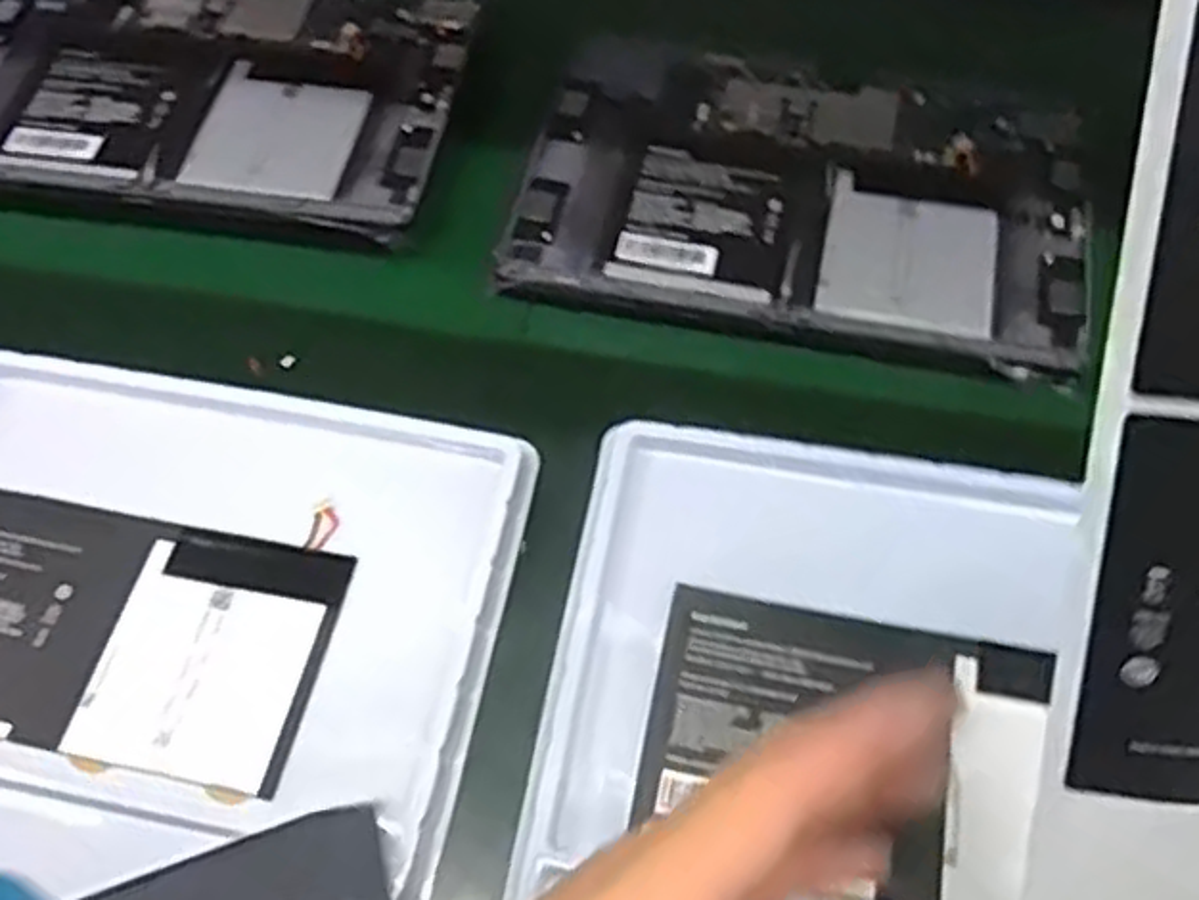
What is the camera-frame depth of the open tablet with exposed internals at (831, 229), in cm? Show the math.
Edge pixels: (529, 160), (1087, 256)
Real size across the view ≈ 26.0 cm
Size in pixels = √((1087 − 529)² + (256 − 160)²) = 566 px
Focal length ≈ 1080 px
Distance from the camera = focal length × real size / size in pixels = 1080 × 26.0 / 566 = 49.6 cm
